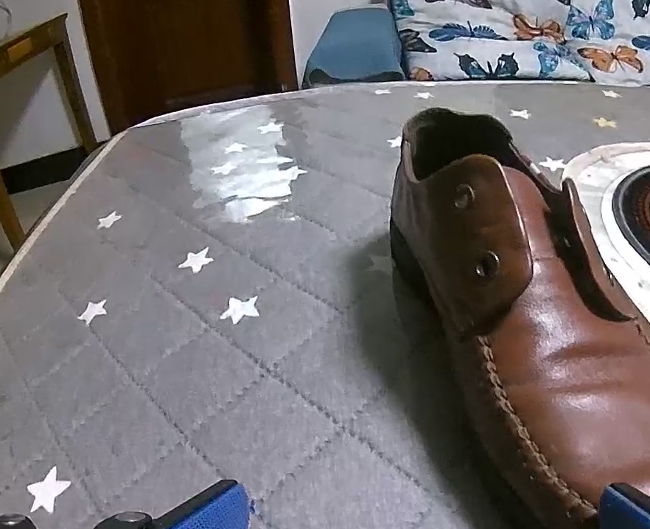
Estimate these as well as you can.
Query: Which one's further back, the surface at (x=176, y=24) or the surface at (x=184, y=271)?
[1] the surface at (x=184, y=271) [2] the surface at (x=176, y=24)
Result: 2
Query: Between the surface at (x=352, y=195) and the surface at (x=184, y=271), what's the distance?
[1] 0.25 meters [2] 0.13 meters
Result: 2
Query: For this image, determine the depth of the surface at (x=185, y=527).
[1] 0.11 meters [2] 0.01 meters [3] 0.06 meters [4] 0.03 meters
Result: 1
